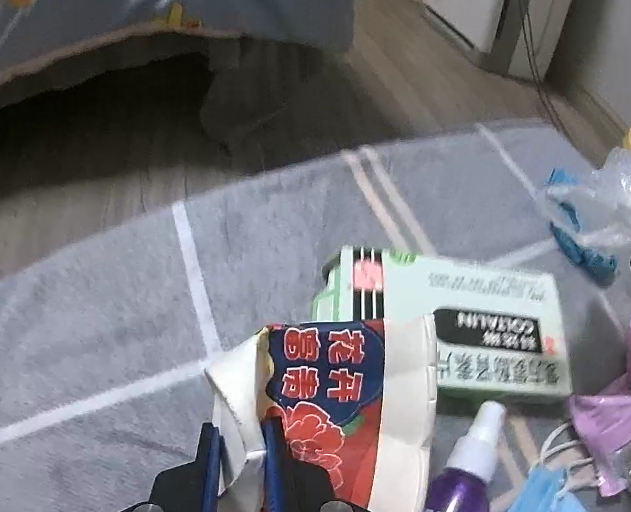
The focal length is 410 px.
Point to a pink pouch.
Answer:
[625,419]

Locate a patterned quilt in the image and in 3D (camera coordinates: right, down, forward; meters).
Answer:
(42,12), at (-0.337, -0.358, 0.397)

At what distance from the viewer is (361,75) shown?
0.81 m

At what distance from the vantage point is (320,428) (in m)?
0.12

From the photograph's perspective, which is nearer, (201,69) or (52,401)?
(52,401)

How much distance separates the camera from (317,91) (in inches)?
29.77

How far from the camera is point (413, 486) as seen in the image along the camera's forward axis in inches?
4.25

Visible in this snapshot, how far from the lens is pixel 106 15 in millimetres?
431

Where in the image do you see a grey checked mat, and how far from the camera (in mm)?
(83, 359), 176 mm

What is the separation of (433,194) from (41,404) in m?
0.26

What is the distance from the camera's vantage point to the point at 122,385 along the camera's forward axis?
0.17 m

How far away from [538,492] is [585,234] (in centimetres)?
17.0

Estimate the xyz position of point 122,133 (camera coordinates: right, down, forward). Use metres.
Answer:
(-0.327, -0.231, 0.651)

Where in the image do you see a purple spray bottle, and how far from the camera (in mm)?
(460, 493), 136 mm

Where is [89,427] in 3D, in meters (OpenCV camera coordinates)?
(-0.103, 0.077, 0.157)

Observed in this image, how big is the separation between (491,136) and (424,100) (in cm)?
51.6

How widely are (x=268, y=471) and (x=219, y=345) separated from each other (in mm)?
107

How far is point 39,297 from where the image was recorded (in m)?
0.19

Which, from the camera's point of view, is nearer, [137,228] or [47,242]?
[137,228]

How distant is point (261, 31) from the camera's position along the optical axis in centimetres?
49.2

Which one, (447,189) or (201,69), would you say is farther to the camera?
(201,69)
